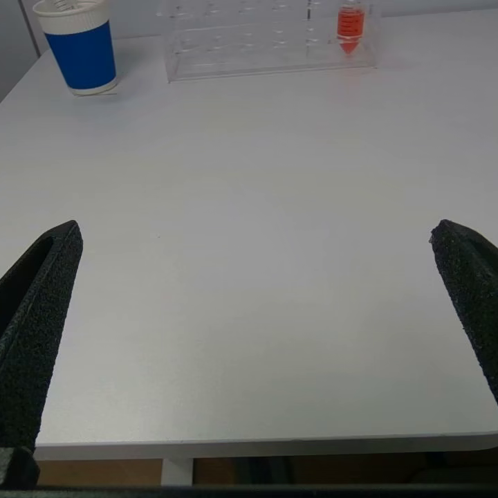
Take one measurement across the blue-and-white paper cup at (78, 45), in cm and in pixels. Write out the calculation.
Physical size ~ 6.6 cm
Edges: (51, 49), (111, 42)
Apparent size = sqrt((111 - 51)**2 + (49 - 42)**2) = 60 px
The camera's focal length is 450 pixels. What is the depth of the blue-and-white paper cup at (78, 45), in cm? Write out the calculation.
Distance = focal length * physical size / apparent size = 450 * 6.6 / 60 = 49.5 cm
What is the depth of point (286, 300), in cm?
27.0
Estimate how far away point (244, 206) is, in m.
0.341
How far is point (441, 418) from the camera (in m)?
0.210
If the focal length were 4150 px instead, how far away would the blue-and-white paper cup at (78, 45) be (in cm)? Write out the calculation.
Distance = focal length * physical size / apparent size = 4150 * 6.6 / 60 = 456.5 cm
